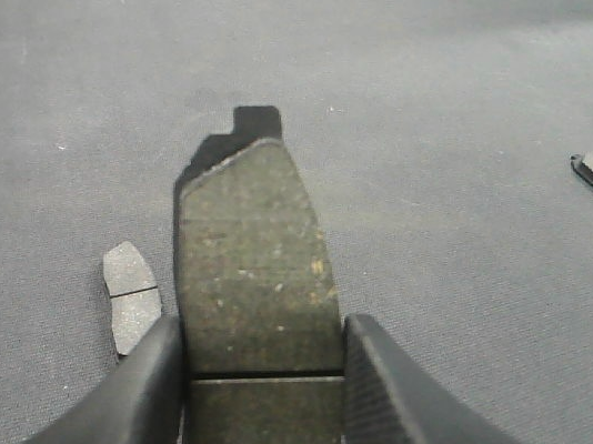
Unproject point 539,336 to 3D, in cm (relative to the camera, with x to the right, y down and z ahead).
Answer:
(17.9, 8.5, 42.2)

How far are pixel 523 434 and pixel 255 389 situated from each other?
0.309 m

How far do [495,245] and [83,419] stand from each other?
452mm

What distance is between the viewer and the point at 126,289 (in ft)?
1.233

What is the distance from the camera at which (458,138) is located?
0.589 meters

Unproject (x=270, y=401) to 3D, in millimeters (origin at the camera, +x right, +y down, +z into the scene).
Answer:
(-6, 39, 120)

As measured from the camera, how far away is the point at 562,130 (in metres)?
0.628

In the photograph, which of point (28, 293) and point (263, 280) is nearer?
point (263, 280)

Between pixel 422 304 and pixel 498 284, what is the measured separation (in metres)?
0.071

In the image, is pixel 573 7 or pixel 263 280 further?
pixel 573 7

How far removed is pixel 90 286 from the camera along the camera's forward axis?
38.7 cm

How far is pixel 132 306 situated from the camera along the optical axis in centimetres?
36.7

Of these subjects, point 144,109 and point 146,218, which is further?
point 144,109

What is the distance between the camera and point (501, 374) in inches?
15.53

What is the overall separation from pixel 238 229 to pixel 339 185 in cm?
38.5

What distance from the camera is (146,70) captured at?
23.33 inches

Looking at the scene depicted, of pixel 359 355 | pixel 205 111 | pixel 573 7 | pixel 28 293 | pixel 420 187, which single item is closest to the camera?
pixel 359 355

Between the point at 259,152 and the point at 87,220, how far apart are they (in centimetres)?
32.8

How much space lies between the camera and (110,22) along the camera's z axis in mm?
655

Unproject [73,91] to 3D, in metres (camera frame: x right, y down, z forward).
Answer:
(-0.227, -0.133, 0.547)

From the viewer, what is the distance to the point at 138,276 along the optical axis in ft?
1.260

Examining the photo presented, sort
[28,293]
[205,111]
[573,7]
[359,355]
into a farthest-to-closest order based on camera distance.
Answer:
[573,7], [205,111], [28,293], [359,355]

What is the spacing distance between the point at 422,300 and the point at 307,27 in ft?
1.444
